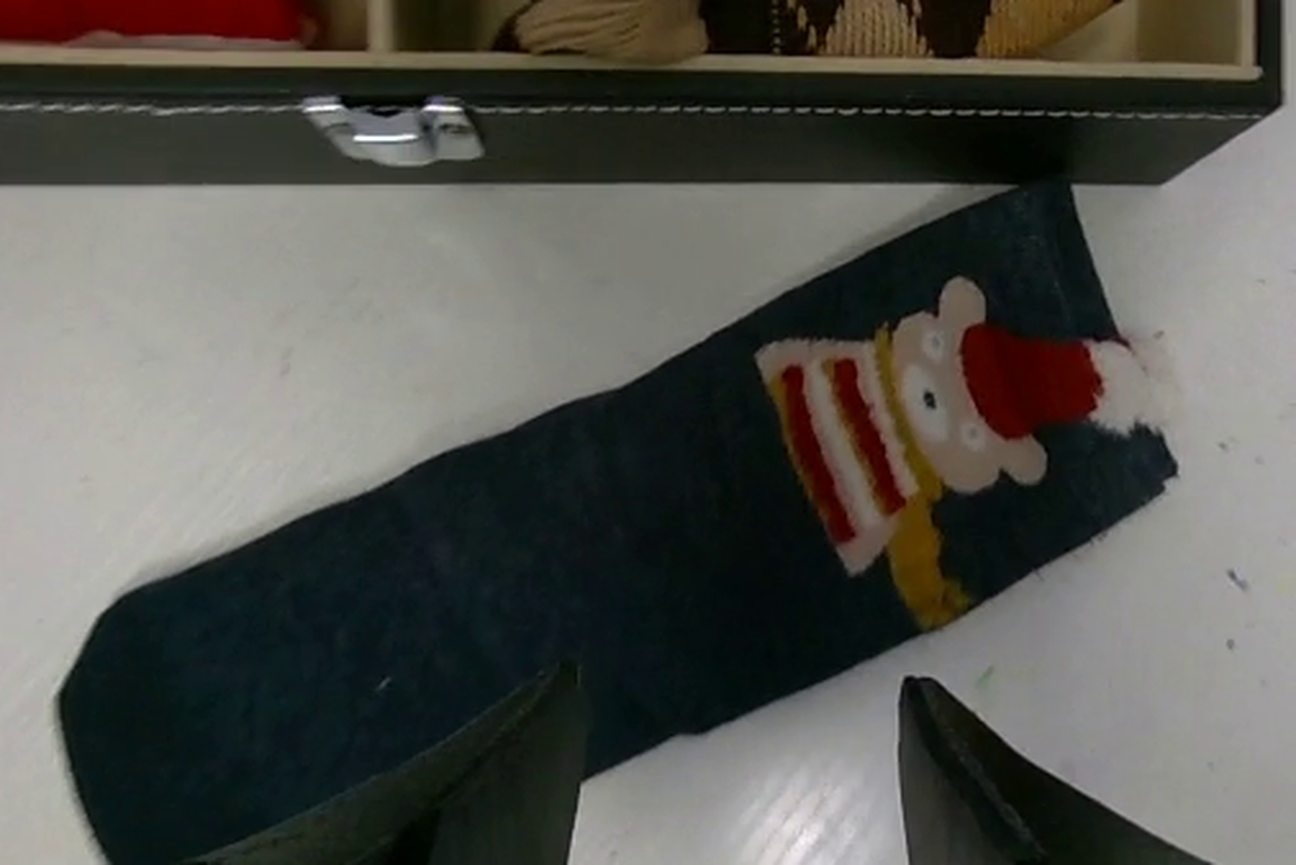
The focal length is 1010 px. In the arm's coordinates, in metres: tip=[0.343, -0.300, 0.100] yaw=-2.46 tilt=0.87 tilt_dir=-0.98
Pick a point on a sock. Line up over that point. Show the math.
Sock: pixel (717, 530)
Where the gripper would land: (717, 646)
Offset right in the image ≈ -0.001 m
Offset up in the image ≈ 0.026 m
Image right, in the arm's axes = (cos(yaw), sin(yaw)) = (cos(-2.46), sin(-2.46)) = (-0.777, -0.630)
Image up, in the arm's axes = (-sin(yaw), cos(yaw)) = (0.630, -0.777)
Move = offset right · image right + offset up · image up = -0.001 · (-0.777, -0.630) + 0.026 · (0.630, -0.777) = (0.017, -0.020) m
Goal = tip + move = (0.343, -0.300) + (0.017, -0.020) = (0.360, -0.320) m
Length of the move = √(0.017² + (-0.020)²) = 0.026 m
Lined up before moving (within 0.02 m)? 0.026 ≥ 0.02, so no
